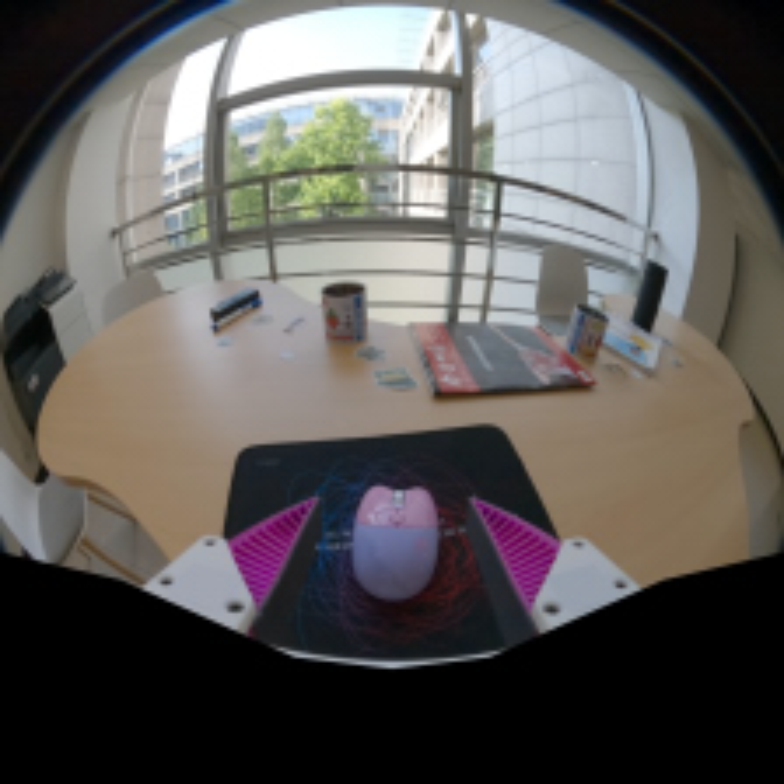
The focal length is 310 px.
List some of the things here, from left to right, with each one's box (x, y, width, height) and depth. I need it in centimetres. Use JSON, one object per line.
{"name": "black mouse pad", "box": [224, 427, 332, 235], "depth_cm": 18.3}
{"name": "small patterned can", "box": [322, 284, 46, 59], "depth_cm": 45.8}
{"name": "pink computer mouse", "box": [354, 486, 84, 116], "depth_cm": 20.4}
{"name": "small colorful card", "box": [374, 368, 42, 20], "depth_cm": 41.9}
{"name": "red and gray book", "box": [410, 322, 185, 74], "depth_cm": 45.6}
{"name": "white chair", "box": [536, 245, 52, 91], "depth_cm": 131.0}
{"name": "small patterned can", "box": [567, 304, 42, 53], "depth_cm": 45.5}

